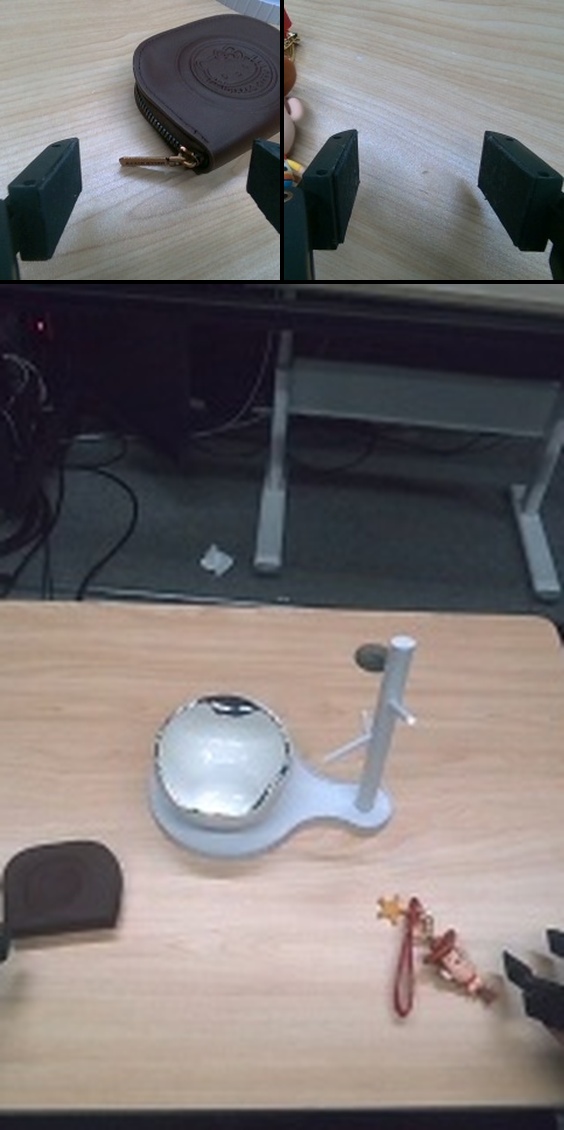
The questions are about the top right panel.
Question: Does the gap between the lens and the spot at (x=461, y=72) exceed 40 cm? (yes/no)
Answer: No

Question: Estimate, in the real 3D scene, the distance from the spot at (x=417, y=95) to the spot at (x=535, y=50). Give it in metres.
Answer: 0.080 m

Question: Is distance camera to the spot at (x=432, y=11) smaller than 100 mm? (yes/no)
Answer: No

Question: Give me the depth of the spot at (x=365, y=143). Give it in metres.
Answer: 0.122 m

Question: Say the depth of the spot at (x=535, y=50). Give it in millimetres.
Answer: 164 mm

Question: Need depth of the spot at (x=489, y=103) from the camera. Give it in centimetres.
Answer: 14.1 cm

